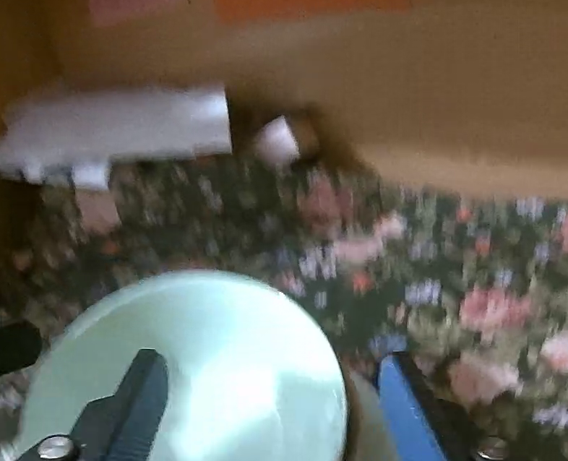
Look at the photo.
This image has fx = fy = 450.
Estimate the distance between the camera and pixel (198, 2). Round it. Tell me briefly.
About 18 inches.
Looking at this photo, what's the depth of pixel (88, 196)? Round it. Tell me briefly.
17 inches.
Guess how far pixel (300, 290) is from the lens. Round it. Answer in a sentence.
It's 15 inches away.
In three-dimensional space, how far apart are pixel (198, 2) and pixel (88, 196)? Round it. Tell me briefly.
Just about 10 inches.
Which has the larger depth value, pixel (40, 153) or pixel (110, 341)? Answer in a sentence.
Pixel (40, 153) is the farther one.
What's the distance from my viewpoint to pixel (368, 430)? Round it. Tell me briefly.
Close to 8 inches.
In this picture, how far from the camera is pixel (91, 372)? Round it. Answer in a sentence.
That's 8 inches.
